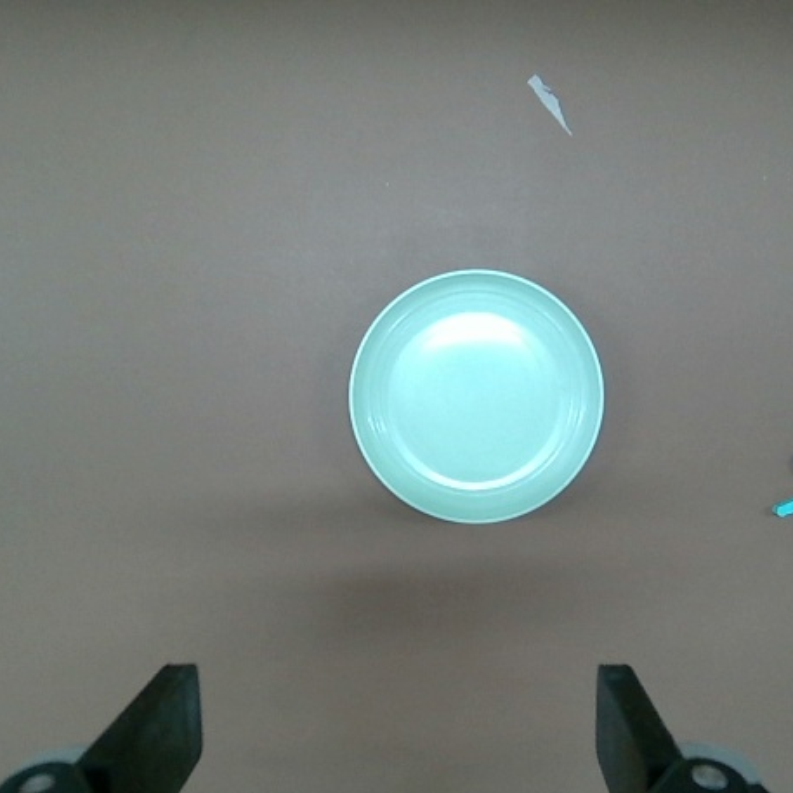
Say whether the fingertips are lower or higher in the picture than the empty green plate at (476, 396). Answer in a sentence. The fingertips are lower in the picture.
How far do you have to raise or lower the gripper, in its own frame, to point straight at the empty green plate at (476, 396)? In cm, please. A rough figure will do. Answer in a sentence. The up/down move of the end effector in its own frame that lines it up with the empty green plate at (476, 396) is 5 centimetres up.
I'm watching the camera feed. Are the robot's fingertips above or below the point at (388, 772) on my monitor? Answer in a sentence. In the camera image, the robot's fingertips are above the point at (388, 772).
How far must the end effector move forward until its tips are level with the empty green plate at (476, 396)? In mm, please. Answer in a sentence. For the fingertips to be even with the empty green plate at (476, 396), the arm must advance 385 millimetres.
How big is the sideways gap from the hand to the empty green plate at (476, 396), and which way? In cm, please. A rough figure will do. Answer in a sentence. For the fingers to line up with the empty green plate at (476, 396), the hand should shift 4 centimetres to the right.
